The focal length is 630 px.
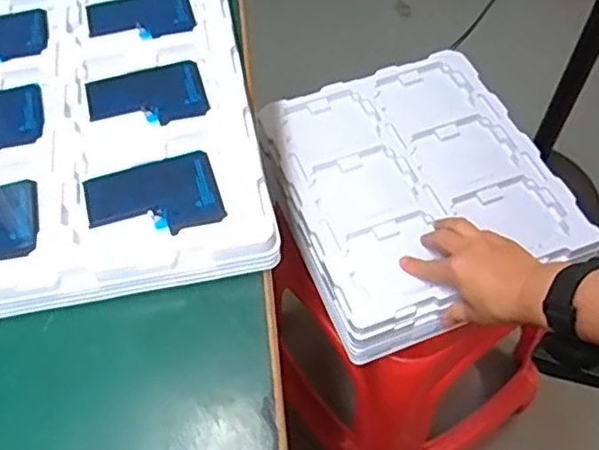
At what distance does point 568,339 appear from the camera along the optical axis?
1.649 ft

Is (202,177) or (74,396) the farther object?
(202,177)

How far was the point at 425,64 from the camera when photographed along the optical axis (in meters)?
0.798

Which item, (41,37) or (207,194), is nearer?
(207,194)

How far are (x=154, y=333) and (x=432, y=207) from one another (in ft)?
1.224

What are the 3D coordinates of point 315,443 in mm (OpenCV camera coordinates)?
(27, 353, 1022)

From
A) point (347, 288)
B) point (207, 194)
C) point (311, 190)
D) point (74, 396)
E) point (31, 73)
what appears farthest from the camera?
point (311, 190)

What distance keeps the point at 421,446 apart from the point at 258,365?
0.598m

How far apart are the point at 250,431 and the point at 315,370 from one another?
0.639 meters

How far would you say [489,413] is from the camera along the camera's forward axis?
91.4 cm

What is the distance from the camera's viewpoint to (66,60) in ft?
1.655

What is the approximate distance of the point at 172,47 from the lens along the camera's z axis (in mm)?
515

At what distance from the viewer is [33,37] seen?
0.525 metres

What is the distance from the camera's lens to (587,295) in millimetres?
478

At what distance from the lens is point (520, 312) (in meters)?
0.531

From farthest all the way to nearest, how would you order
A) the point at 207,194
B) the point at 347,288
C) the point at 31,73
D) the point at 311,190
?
1. the point at 311,190
2. the point at 347,288
3. the point at 31,73
4. the point at 207,194

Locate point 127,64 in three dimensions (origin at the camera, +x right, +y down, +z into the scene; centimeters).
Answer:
(-13.8, -12.9, 50.8)

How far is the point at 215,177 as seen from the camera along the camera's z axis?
441 mm

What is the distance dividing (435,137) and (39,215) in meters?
0.469

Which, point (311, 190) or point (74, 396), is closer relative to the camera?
point (74, 396)

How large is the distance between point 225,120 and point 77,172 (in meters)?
0.110

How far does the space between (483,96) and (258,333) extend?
19.51 inches

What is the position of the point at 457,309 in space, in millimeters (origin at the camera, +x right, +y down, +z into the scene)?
(152, 82, 609)
